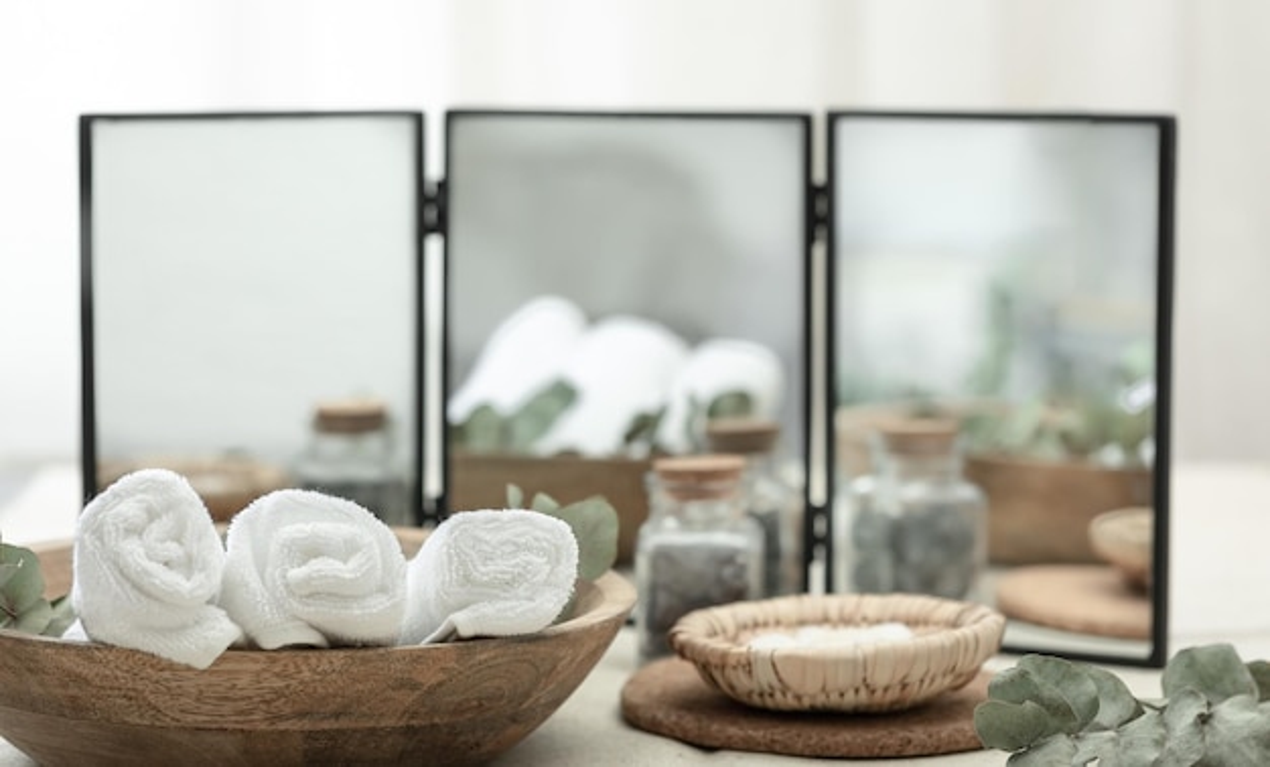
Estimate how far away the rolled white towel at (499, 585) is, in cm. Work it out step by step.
Edges: (405, 576), (577, 576)
Physical span ≈ 6.9 cm
Span in pixels = 577 - 405 = 172 px
Focal length ≈ 3150 px
Depth = focal length × physical span / span in pixels = 3150 × 6.9 / 172 = 126.4 cm
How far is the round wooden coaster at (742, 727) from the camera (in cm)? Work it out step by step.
Edges: (620, 702), (972, 718)
Physical span ≈ 15.4 cm
Span in pixels = √((972 - 620)² + (718 - 702)²) = 352 px
Depth = focal length × physical span / span in pixels = 3150 × 15.4 / 352 = 137.8 cm
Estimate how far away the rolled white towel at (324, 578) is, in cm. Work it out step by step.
Edges: (223, 570), (406, 570)
Physical span ≈ 7.2 cm
Span in pixels = 406 - 223 = 183 px
Depth = focal length × physical span / span in pixels = 3150 × 7.2 / 183 = 123.9 cm
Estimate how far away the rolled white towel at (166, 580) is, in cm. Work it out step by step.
Edges: (160, 468), (162, 658)
Physical span ≈ 7.3 cm
Span in pixels = √((162 - 160)² + (658 - 468)²) = 190 px
Depth = focal length × physical span / span in pixels = 3150 × 7.3 / 190 = 121.0 cm
